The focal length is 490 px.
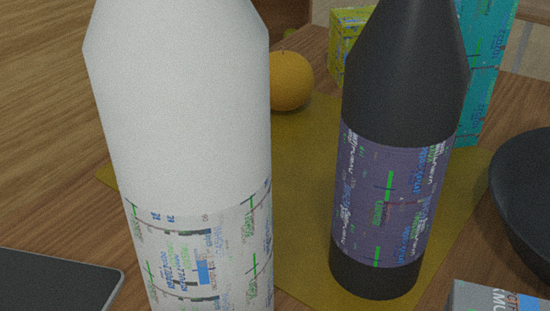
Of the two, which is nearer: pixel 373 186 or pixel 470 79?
pixel 373 186

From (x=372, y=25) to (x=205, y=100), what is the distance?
0.123 metres

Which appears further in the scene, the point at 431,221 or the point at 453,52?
the point at 431,221

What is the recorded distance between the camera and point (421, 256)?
378 mm

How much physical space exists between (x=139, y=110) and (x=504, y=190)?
384 mm

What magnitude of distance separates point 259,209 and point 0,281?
10.18 inches

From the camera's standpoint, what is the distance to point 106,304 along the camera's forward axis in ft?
1.253

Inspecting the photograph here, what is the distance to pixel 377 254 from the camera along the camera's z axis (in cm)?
35.6

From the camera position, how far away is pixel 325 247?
0.433 m

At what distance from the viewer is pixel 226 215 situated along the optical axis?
0.839 feet

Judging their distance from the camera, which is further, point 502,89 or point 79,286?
point 502,89

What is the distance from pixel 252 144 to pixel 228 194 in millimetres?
28

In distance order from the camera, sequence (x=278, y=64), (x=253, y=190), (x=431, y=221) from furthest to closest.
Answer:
(x=278, y=64), (x=431, y=221), (x=253, y=190)

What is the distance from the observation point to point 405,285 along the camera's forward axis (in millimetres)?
384

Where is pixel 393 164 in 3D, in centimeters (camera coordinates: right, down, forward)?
(7.4, 0.5, 30.5)

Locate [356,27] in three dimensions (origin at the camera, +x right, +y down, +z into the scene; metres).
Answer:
(0.101, -0.159, 0.611)

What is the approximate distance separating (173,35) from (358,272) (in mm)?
247

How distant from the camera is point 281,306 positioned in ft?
1.273

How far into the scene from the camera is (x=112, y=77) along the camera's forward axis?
0.680ft

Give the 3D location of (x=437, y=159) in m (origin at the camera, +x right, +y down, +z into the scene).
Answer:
(0.102, 0.002, 0.309)

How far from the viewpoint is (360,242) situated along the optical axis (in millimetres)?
356

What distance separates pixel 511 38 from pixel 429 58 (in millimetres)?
2413

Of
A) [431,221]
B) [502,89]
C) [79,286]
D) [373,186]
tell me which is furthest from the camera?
[502,89]
